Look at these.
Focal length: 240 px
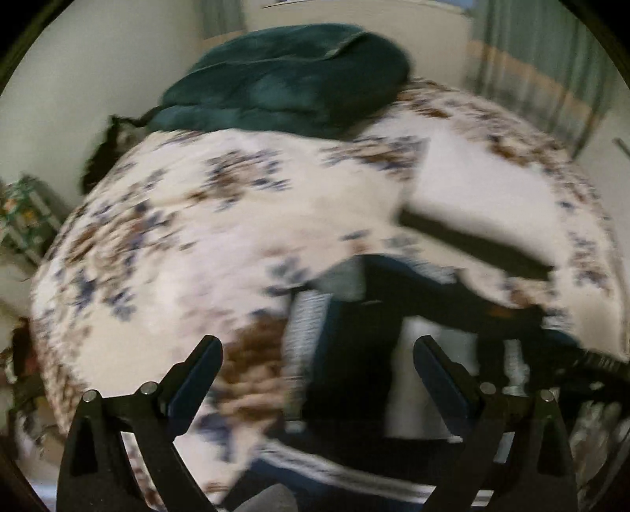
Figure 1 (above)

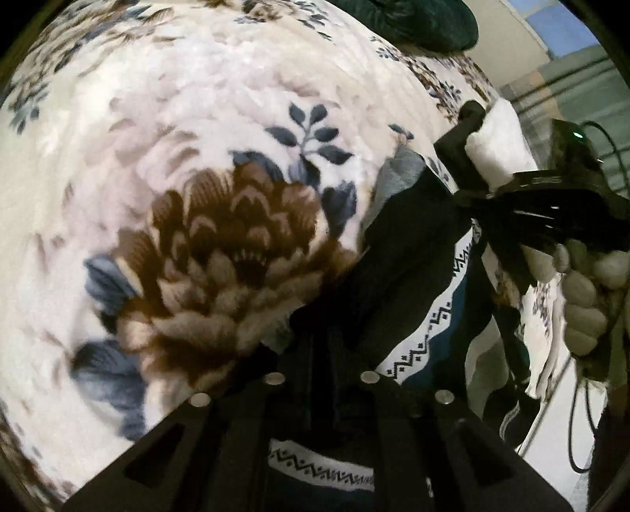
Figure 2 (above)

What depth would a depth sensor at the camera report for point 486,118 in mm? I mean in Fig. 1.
It's 504 mm away.

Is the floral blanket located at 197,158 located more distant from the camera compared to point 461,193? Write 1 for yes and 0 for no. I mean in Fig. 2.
0

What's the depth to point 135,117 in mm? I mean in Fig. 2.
Estimated at 112 mm.

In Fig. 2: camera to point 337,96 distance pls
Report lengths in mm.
The camera is 206 mm from point 337,96.

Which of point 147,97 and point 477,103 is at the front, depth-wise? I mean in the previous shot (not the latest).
That would be point 477,103.

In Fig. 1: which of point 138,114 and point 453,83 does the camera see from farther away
Point 138,114, it's more distant.

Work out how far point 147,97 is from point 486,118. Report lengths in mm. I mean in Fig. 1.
Straight line: 1921 mm.

